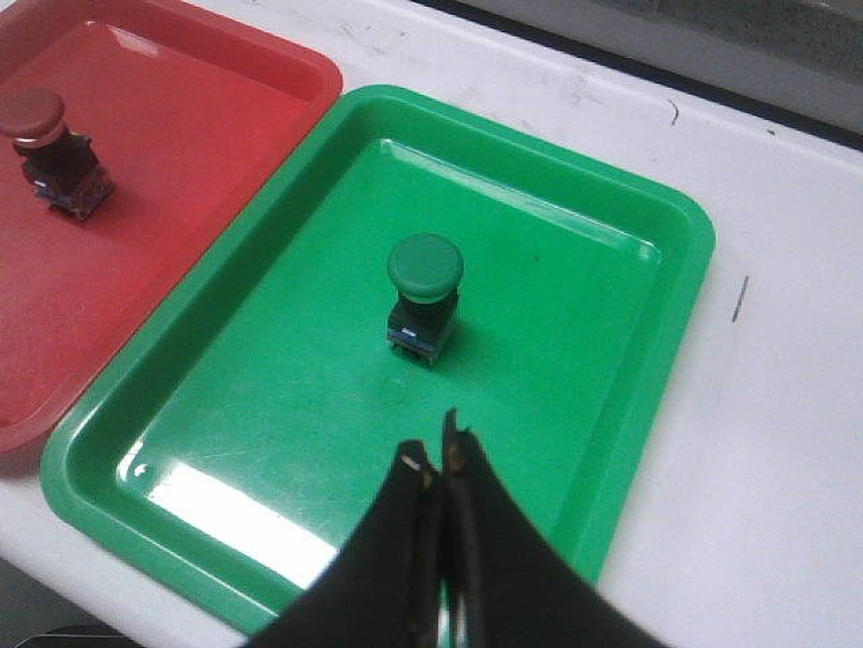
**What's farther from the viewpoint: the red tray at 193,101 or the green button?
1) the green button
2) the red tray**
2

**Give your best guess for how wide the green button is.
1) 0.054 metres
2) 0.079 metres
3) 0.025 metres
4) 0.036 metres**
4

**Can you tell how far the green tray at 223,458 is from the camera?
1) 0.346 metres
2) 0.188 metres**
1

